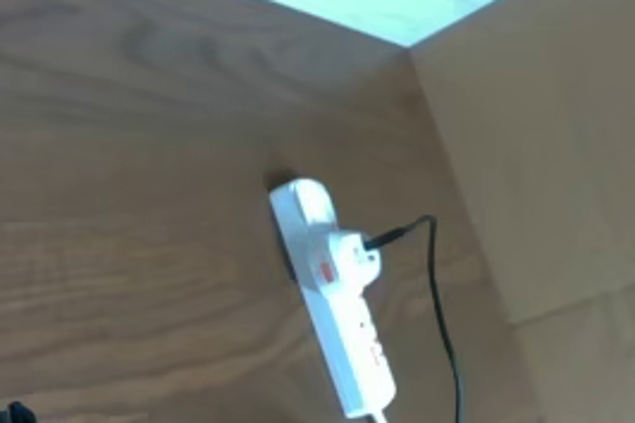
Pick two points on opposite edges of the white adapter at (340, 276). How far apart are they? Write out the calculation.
Physical size: about 20.5 cm
Endpoints: (305, 179), (387, 404)
Size in the image = sqrt((387 - 305)^2 + (404 - 179)^2) = 239 px
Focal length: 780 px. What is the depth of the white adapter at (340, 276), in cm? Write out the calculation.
Depth = focal length * physical size / size in the image = 780 * 20.5 / 239 = 66.9 cm
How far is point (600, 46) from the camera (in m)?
0.964
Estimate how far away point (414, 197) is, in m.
0.936
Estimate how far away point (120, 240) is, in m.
0.503
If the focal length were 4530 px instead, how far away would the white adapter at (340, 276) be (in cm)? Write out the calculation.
Depth = focal length * physical size / size in the image = 4530 * 20.5 / 239 = 388.6 cm
